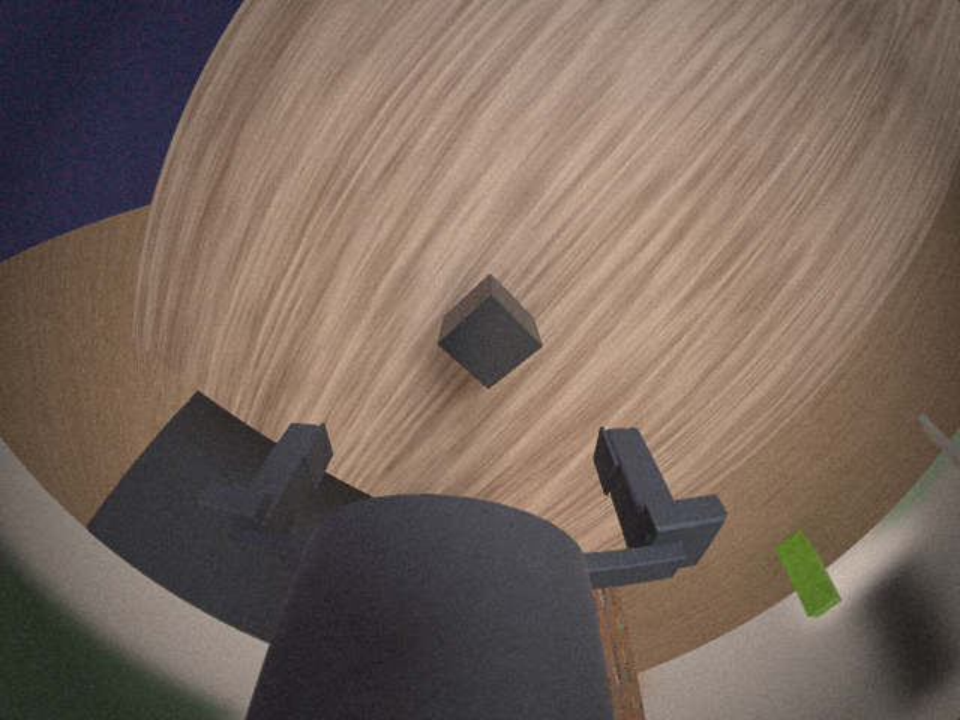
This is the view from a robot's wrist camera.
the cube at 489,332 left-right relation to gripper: right
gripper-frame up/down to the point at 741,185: 109mm up
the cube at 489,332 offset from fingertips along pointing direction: 88mm
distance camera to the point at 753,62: 149mm
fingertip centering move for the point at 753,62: 197mm right / 207mm up
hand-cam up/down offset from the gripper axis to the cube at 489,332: 8mm up
